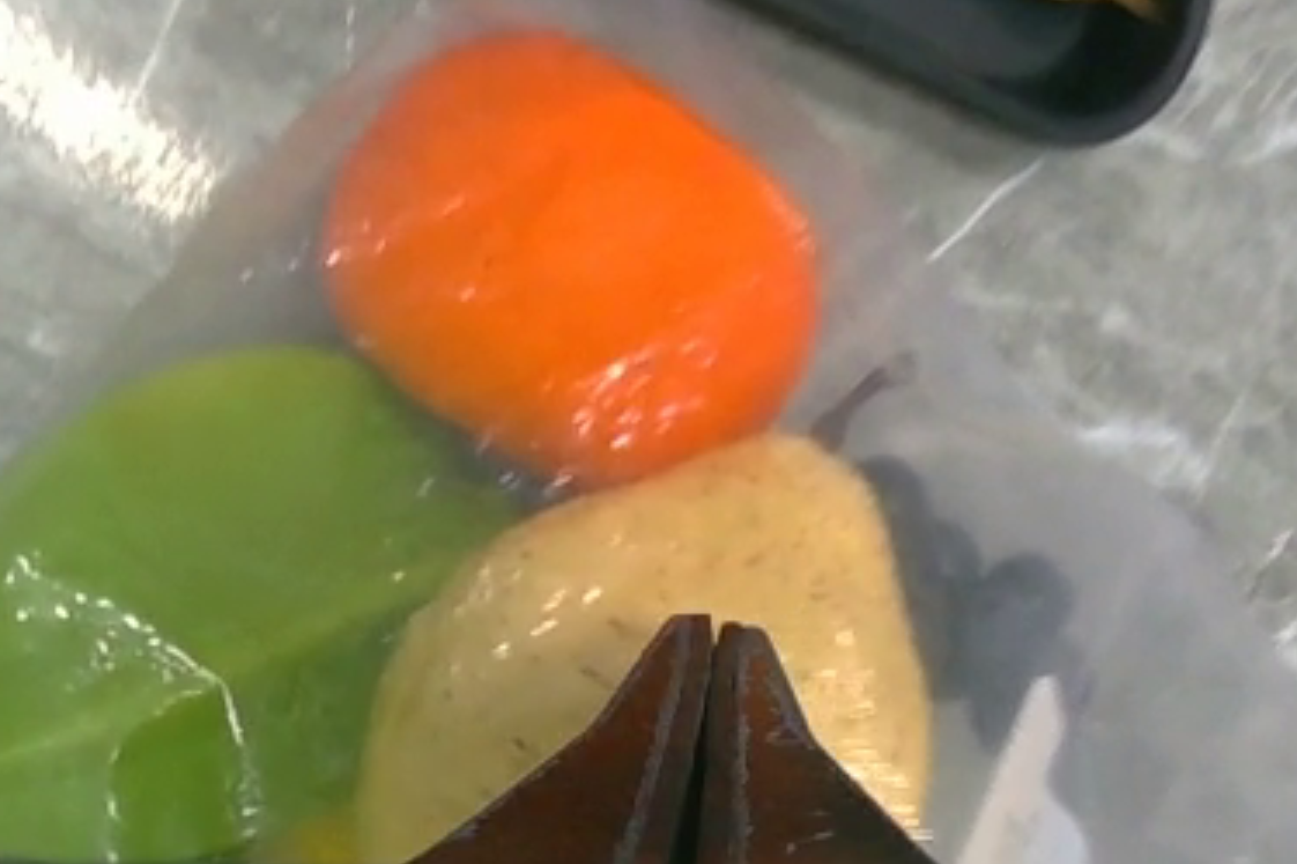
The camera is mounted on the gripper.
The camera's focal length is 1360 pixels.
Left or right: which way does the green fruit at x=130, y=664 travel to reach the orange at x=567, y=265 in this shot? right
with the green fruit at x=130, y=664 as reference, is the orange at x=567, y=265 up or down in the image up
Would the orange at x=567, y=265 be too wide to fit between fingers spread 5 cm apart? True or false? true
